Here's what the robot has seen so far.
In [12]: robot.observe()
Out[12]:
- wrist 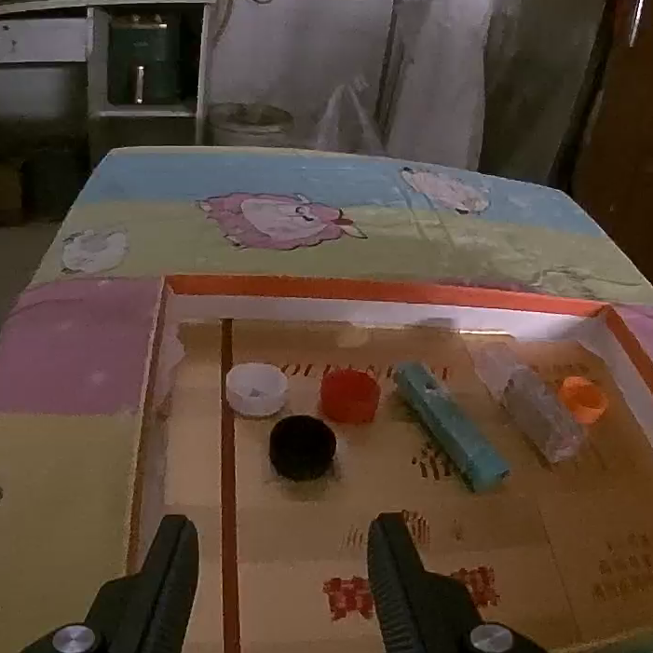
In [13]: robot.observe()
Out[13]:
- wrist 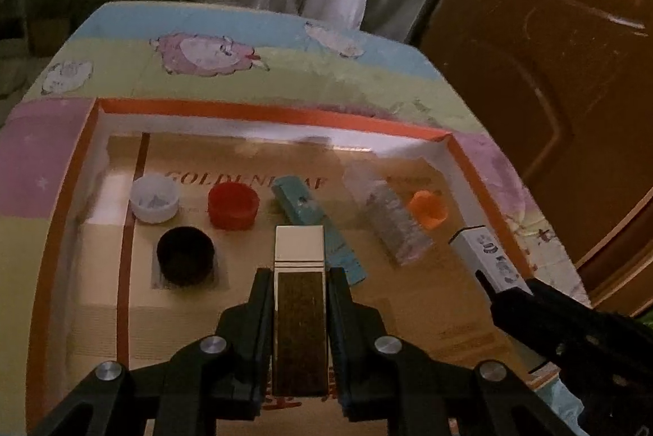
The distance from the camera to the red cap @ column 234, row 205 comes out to 197 mm.
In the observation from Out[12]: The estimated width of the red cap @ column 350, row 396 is 30 mm.
